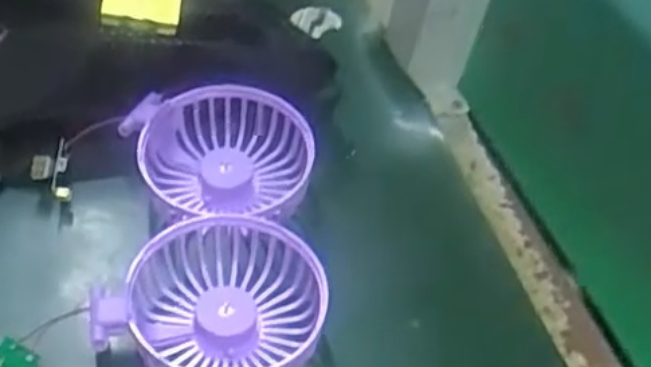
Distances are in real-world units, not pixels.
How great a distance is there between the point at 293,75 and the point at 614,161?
0.23 meters

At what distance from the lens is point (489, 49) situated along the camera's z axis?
1.870 feet

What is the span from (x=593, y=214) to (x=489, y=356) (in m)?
0.23

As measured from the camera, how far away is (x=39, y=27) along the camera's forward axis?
17.25 inches

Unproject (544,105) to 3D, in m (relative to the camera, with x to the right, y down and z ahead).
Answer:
(0.137, -0.049, 0.552)

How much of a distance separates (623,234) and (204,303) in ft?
1.07

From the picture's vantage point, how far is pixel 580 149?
55.2cm

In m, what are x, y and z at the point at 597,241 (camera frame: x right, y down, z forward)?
(0.183, 0.041, 0.589)

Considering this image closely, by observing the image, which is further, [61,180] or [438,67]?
[438,67]

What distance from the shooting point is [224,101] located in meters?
0.45

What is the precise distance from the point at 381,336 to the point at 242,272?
0.07m

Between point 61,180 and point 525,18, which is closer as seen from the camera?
point 61,180

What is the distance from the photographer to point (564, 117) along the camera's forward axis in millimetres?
550

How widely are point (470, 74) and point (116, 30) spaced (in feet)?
0.82

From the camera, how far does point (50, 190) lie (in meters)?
0.41

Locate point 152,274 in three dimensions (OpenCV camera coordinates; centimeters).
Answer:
(-8.3, 4.3, 37.6)

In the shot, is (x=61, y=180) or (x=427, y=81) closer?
(x=61, y=180)

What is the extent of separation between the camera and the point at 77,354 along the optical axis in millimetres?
355

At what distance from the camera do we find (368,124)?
0.50 m

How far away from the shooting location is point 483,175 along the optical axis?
47.2 centimetres

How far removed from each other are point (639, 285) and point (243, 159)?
0.31 meters
